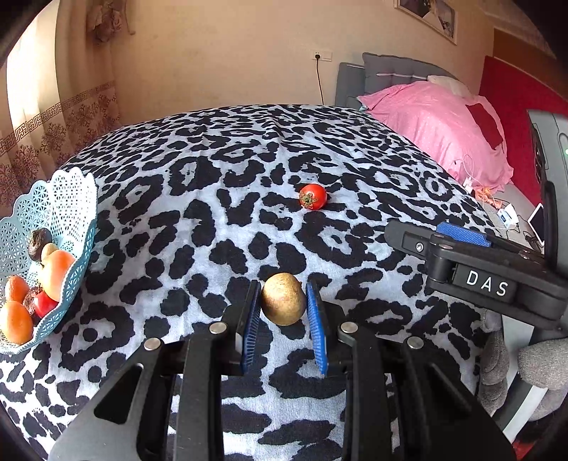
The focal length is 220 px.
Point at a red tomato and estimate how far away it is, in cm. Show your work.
Location: (312, 195)
Opposite edges: (299, 196), (326, 196)
Apparent size = 326 - 299 = 27 px
Actual size ≈ 2.7 cm
Distance from the camera = focal length × actual size / apparent size = 220 × 2.7 / 27 = 22.0 cm
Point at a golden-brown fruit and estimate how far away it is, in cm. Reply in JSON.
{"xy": [283, 298], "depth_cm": 10.7}
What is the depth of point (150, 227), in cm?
18.6
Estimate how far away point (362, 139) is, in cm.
34.8
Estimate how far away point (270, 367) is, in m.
0.118
